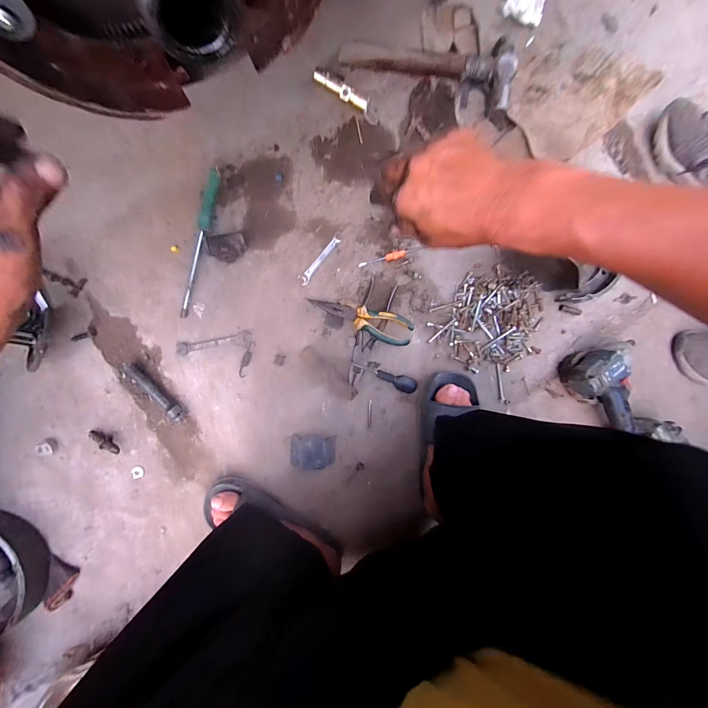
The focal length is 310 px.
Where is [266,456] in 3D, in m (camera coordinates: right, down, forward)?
(-0.163, 0.190, 0.578)

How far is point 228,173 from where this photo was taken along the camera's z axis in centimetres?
54.2

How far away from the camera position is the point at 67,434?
542 millimetres

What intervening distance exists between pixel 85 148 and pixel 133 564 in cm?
71.2

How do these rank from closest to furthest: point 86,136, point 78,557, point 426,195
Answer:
point 426,195 < point 86,136 < point 78,557

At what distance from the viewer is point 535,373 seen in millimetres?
618

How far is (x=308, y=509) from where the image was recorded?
0.590 meters

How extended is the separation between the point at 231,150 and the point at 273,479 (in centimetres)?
59.3

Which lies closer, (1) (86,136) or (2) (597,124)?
(1) (86,136)

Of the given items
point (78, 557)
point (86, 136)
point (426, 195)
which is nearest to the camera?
point (426, 195)

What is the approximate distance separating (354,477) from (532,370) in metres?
0.406

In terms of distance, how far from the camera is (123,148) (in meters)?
0.503

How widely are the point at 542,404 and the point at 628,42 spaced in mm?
718

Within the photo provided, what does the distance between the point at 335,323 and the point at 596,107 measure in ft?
1.961

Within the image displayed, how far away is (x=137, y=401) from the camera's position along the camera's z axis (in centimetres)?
55.4

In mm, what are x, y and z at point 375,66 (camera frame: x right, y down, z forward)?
(37, -490, 529)

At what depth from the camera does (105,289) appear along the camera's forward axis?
53.7 cm

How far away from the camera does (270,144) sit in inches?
21.52

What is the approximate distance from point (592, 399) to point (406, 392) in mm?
364

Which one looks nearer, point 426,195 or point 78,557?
point 426,195

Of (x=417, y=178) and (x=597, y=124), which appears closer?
(x=417, y=178)

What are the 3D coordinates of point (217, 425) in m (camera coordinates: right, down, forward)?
(-0.252, 0.131, 0.573)

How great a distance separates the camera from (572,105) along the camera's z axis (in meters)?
0.536
